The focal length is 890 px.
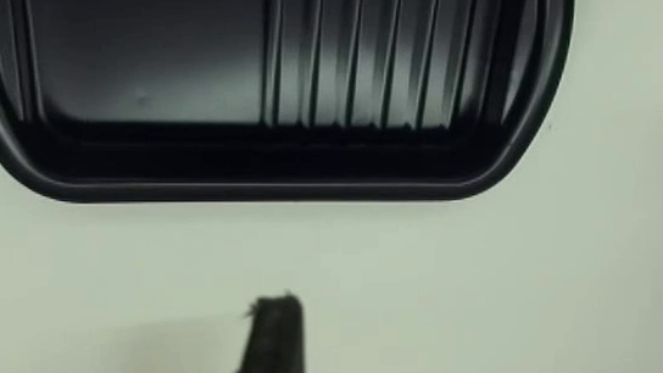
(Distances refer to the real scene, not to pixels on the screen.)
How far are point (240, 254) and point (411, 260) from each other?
9.1 cm

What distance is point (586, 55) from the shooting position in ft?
1.409

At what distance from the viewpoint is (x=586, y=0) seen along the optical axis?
0.416 m

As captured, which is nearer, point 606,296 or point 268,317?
point 268,317

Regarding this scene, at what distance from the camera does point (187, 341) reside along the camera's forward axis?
482 mm

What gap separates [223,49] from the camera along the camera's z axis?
40.3 cm

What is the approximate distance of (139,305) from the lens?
466 millimetres

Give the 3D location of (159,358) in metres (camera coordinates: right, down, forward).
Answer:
(-0.093, 0.094, 0.485)

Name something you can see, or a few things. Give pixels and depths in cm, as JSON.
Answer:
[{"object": "black grill pan", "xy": [261, 189], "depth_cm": 41.4}]

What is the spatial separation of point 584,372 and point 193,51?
0.999 feet

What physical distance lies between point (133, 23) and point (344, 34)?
0.092 m

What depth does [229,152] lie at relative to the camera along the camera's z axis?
42.2 cm

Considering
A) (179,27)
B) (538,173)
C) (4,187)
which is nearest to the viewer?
(179,27)

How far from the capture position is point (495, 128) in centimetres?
42.6

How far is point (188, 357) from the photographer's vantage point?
0.486 m

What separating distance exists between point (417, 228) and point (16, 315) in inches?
8.25

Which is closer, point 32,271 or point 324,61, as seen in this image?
point 324,61

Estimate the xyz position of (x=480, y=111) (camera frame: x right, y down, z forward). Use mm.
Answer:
(72, -36, 430)
